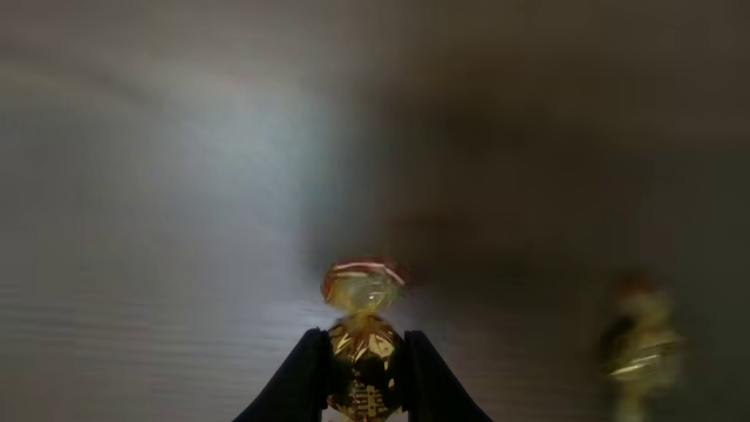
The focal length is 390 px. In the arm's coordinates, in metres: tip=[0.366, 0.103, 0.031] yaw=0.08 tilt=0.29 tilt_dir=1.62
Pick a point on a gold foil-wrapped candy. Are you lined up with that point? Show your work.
Gold foil-wrapped candy: pixel (363, 285)
Where the gripper would land: (374, 332)
Gap right in the image: about -0.003 m
Gap up in the image: about 0.016 m
Image right, in the arm's axes = (cos(yaw), sin(yaw)) = (cos(0.08), sin(0.08)) = (0.997, 0.080)
Image up, in the arm's axes = (-sin(yaw), cos(yaw)) = (-0.080, 0.997)
Move = gap right * image right + gap up * image up = -0.003 * (0.997, 0.080) + 0.016 * (-0.080, 0.997) = (-0.004, 0.016) m
Target = tip + move = (0.366, 0.103) + (-0.004, 0.016) = (0.362, 0.119) m
Length of the move = sqrt((-0.004)^2 + 0.016^2) = 0.016 m
Lined up (within 0.02 m)? 0.016 < 0.02, so yes
